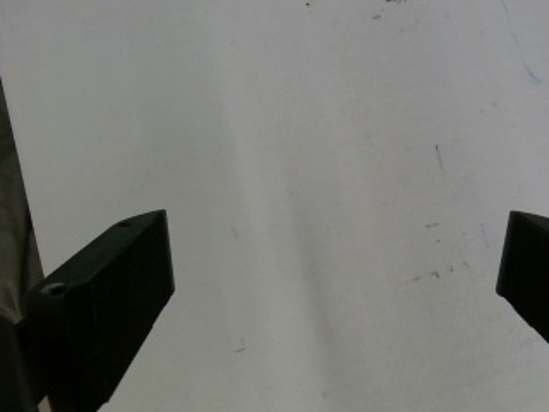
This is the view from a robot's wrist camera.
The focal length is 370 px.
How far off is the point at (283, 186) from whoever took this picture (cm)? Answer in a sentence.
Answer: The camera sees the point at (283, 186) at a depth of 21.5 centimetres.
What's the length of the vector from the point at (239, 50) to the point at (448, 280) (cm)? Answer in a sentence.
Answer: The point at (239, 50) and the point at (448, 280) are 18.0 centimetres apart.
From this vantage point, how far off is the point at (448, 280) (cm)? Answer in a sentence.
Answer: Along the camera's viewing axis, the point at (448, 280) is 20.5 centimetres out.
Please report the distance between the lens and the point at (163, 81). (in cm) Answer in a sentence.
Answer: Measured from the camera, the point at (163, 81) is 22.3 centimetres away.
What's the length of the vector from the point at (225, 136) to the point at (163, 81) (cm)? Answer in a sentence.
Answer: As the crow flies, the point at (225, 136) to the point at (163, 81) is 4.9 centimetres.
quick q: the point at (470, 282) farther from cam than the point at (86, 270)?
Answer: Yes.
